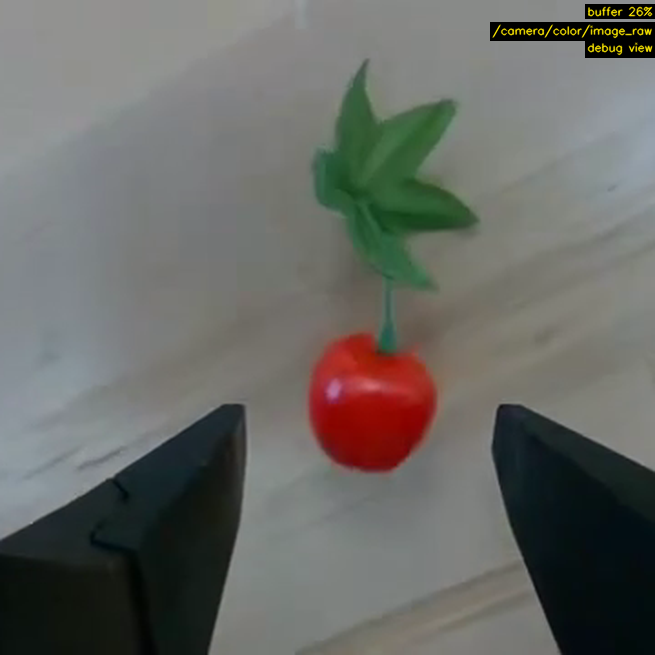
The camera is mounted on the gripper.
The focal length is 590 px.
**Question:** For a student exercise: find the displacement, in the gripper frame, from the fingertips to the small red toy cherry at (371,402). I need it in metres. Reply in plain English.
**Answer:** 0.002 m to the left, 0.006 m up and 0.002 m forward, relative to the hand.

